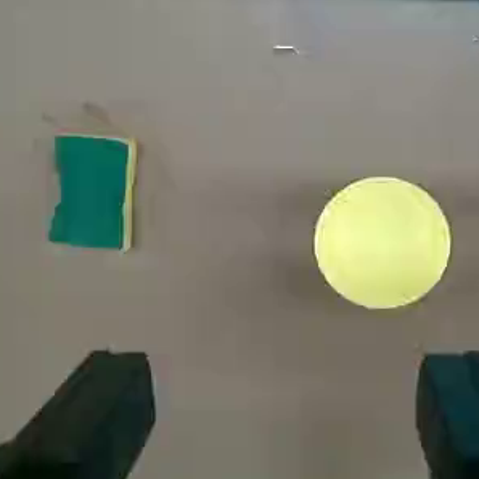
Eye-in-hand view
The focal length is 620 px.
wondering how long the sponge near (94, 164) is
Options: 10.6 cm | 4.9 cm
10.6 cm
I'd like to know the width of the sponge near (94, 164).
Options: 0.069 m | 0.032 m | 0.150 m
0.069 m
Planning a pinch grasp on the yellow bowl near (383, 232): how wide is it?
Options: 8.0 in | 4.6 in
4.6 in
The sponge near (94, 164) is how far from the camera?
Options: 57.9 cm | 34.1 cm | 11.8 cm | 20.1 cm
57.9 cm
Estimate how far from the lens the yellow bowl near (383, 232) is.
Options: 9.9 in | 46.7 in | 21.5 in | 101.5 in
21.5 in
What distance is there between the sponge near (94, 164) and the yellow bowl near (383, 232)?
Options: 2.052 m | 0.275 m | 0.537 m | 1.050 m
0.275 m
